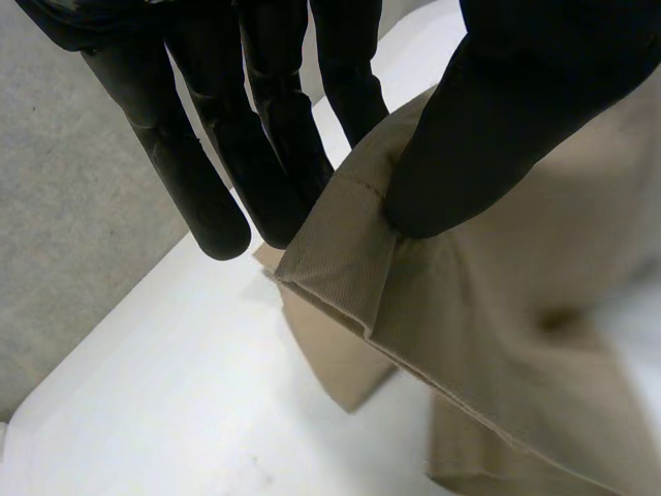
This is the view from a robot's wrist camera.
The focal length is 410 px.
**Depth estimate for pixel 189,337, please.**
Approximately 52.1 centimetres

**Estimate how far from the lens pixel 193,114 is.**
Approximately 78.3 centimetres

**quick check: pixel 95,191 or pixel 396,466 closer to cam?**
Pixel 396,466

**What's the camera's distance to pixel 94,111?**
Approximately 69.4 centimetres

**distance from pixel 193,114 to pixel 189,337?**
Approximately 46.7 centimetres

**Could you check if pixel 127,162 is closer to the camera than 60 centimetres?**
No

**Is pixel 20,431 at less than 100 centimetres from the camera?**
Yes

